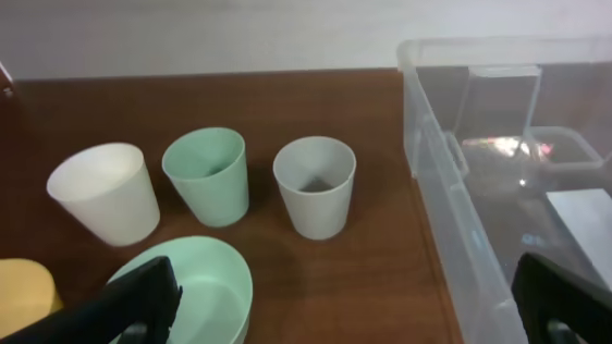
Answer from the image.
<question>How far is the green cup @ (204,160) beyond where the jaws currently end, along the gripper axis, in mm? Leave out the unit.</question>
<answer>267</answer>
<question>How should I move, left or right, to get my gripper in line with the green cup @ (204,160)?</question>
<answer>left</answer>
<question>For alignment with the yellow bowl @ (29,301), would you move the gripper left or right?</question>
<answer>left</answer>
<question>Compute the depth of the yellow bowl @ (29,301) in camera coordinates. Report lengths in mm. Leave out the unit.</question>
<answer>273</answer>
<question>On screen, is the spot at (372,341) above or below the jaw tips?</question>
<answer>below</answer>
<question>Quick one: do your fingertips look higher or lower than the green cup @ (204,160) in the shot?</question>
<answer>lower</answer>
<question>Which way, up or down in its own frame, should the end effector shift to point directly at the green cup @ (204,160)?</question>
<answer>down</answer>
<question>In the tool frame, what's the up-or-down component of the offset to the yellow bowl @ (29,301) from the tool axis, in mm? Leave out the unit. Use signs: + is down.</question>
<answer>155</answer>
